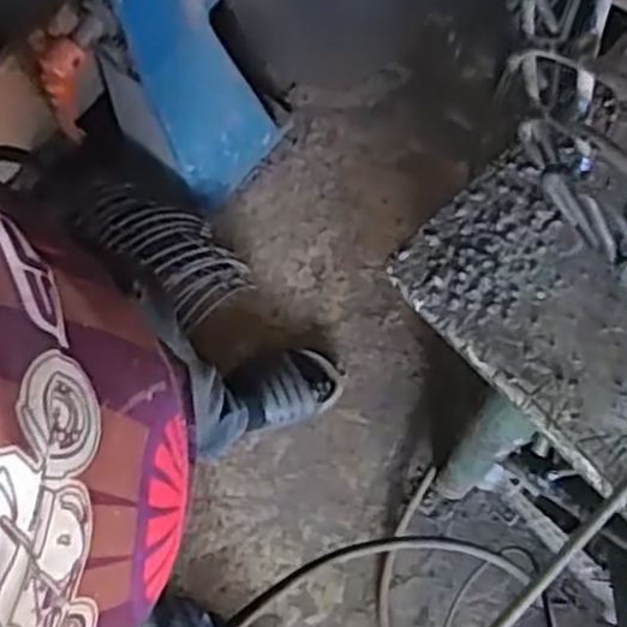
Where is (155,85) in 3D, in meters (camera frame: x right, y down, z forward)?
(-0.192, -0.273, 1.138)

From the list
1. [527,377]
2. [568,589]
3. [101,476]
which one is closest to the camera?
[101,476]

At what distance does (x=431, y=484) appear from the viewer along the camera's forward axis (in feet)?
3.982

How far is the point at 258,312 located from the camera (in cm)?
128.5

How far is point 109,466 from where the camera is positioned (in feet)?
0.990

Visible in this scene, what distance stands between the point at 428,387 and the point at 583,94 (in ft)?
3.334

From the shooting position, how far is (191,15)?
1104mm

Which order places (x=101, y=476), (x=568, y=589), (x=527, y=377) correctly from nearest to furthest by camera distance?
(x=101, y=476), (x=527, y=377), (x=568, y=589)

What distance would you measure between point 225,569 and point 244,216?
1.766ft

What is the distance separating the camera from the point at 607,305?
359mm

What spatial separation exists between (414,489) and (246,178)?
54.7cm

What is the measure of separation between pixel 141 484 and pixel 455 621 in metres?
0.943

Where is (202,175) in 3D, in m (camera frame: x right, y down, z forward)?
(-0.158, -0.191, 1.306)

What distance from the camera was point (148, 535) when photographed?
0.327m

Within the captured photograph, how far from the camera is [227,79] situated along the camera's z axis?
123.5 cm

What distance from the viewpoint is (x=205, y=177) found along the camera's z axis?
1312mm

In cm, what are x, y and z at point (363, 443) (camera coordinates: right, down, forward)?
(7.4, 19.3, 124.2)

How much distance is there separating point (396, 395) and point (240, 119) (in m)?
0.459

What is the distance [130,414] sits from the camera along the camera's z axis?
1.057 feet

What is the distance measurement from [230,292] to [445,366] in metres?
0.335

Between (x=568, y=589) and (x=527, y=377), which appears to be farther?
(x=568, y=589)

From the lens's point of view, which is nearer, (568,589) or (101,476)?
(101,476)
